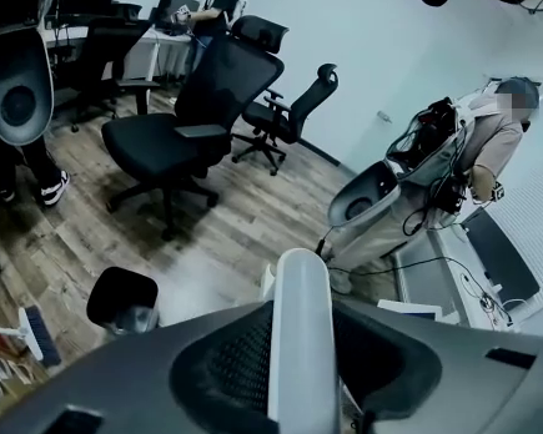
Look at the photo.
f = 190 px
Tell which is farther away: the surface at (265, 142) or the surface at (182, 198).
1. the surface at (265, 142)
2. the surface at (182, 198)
1
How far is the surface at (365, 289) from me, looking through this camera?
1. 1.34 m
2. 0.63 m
1
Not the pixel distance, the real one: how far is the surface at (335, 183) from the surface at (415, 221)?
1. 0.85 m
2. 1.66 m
2
